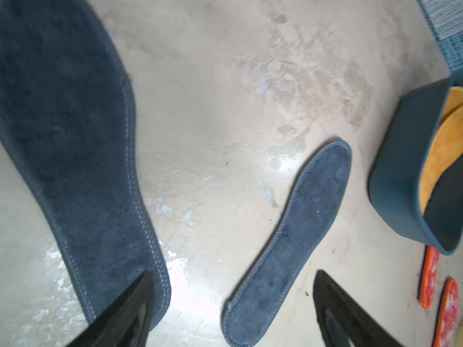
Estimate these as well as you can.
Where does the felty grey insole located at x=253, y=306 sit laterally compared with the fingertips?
0.7 inches to the right
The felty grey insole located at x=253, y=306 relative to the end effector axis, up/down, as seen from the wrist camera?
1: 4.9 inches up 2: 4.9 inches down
2
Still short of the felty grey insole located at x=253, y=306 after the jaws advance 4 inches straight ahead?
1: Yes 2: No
2
